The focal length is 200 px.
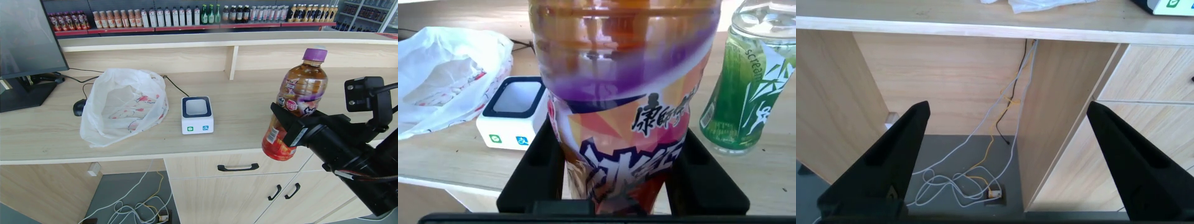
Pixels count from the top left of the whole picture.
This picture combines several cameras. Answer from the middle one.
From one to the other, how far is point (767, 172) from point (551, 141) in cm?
29.1

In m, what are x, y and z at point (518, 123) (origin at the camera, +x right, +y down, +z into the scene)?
(-0.107, 0.013, 0.291)

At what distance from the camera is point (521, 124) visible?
11.42 inches

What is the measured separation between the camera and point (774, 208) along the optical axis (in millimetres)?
226

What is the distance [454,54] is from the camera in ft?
1.830

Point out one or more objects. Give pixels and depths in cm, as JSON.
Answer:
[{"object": "green bottle", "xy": [743, 93], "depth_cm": 21.1}]

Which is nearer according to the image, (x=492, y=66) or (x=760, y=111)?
(x=760, y=111)

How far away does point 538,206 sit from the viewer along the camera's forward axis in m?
0.063

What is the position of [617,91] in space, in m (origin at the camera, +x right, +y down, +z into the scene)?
(0.007, -0.007, 0.062)

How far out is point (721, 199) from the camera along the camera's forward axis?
0.215ft

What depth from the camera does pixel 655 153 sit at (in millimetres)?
76

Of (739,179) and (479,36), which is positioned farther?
(479,36)

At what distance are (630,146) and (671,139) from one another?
0.053ft

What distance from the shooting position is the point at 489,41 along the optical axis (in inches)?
21.11

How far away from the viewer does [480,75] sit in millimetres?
535

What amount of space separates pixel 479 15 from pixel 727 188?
819 mm

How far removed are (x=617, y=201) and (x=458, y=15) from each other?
84.9cm

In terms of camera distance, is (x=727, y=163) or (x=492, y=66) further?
(x=492, y=66)
